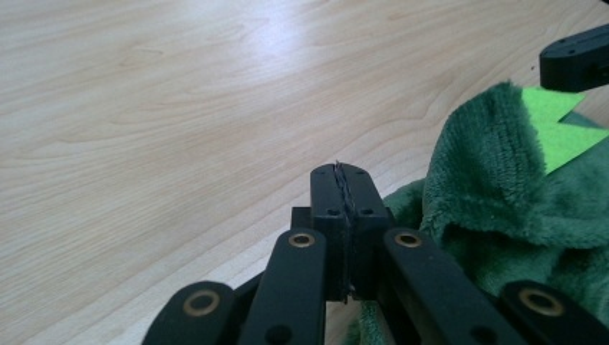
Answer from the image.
distance camera the point at (58, 120)
Answer:
0.201 m
What's the distance from my viewpoint to the cloth near (503, 201)?
Answer:
0.089 m
the depth at the point at (391, 71)?
Answer:
0.264 m
Estimate depth: the point at (84, 279).
Answer:
0.154 m
Please report the distance between the lens and the point at (537, 92).
Answer:
0.111 m
